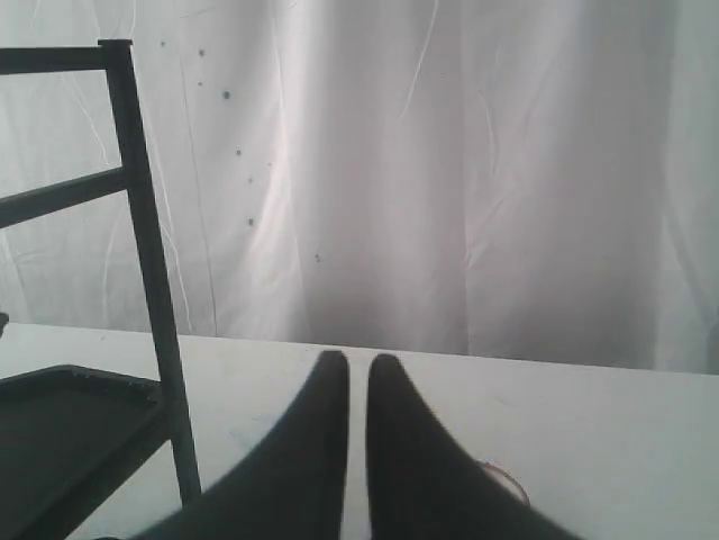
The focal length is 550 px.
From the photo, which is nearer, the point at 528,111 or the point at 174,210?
the point at 528,111

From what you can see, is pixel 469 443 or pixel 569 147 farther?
pixel 569 147

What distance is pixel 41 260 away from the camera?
3.200ft

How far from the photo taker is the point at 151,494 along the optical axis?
52.9cm

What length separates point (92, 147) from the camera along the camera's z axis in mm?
900

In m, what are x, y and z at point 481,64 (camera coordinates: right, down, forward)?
(0.149, -0.221, 0.671)

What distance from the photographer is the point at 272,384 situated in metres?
0.704

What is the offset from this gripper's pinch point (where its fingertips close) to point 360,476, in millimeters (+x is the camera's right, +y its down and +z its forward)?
(3, 188, 416)

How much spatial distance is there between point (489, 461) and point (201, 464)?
288mm

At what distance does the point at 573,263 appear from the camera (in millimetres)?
735

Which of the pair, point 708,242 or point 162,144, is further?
point 162,144

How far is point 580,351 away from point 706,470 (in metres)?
0.269

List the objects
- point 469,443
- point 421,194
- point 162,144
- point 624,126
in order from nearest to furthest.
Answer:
point 469,443 < point 624,126 < point 421,194 < point 162,144

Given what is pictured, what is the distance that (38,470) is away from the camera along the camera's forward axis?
0.302 meters

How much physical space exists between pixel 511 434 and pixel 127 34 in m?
0.734

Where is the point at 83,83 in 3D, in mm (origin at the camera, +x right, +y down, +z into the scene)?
(-423, -253, 862)

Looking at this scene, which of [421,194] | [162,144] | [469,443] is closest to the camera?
[469,443]

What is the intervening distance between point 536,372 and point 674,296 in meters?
0.207

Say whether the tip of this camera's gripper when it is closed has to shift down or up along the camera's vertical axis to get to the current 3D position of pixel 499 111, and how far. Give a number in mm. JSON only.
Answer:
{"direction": "up", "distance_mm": 200}

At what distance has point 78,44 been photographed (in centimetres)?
82.8

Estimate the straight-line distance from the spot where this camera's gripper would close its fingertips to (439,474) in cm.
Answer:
4.8

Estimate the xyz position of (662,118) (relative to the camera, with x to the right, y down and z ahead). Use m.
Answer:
(0.350, -0.148, 0.642)

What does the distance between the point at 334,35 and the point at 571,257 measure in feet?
1.376

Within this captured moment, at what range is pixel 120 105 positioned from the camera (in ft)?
0.945

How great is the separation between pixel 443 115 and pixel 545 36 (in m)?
0.145

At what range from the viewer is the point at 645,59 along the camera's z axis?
62.1 cm

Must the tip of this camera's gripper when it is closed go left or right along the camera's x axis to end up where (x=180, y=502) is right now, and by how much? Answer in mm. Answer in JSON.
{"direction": "left", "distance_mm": 163}
